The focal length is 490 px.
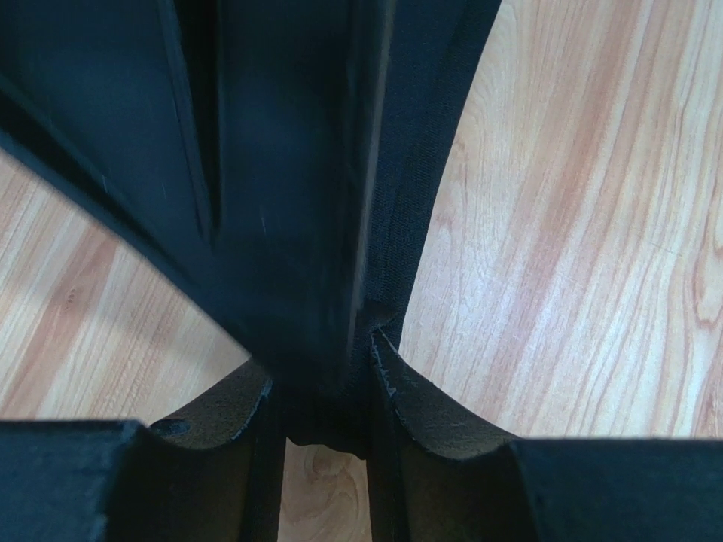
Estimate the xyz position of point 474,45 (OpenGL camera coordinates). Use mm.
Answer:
(40, 80, -176)

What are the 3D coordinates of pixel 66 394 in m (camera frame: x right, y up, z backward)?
(-0.096, -0.040, -0.151)

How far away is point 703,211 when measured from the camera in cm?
16.3

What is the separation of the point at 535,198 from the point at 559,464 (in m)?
0.144

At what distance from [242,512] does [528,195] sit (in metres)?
0.136

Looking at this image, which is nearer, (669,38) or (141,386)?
(141,386)

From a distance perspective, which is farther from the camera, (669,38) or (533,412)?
(669,38)

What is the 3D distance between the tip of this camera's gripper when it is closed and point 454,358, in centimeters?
4.0

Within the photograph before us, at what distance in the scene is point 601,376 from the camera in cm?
15.2

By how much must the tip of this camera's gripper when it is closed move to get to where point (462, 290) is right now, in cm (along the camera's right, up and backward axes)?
(4.2, 1.4, -0.9)

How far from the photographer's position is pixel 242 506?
6.3 cm

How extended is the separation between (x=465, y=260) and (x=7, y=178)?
16.5 cm

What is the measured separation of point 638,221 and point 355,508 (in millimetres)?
127

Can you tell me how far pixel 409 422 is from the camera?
79 millimetres

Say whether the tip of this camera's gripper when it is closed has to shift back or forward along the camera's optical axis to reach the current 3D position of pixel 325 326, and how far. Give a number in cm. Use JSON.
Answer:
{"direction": "back", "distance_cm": 6.2}

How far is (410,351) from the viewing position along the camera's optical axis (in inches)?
6.06

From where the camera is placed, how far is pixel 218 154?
67mm

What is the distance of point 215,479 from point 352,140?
4.5cm

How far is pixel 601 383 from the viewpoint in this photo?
0.497 feet

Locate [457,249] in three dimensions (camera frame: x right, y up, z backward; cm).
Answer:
(3.1, 0.7, -16.1)

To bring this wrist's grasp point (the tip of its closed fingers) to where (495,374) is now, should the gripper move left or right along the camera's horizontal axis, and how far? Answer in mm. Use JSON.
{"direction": "right", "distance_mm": 51}

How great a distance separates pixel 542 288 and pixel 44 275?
0.166 m

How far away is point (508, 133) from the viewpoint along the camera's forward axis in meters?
0.170

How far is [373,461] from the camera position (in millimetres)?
111
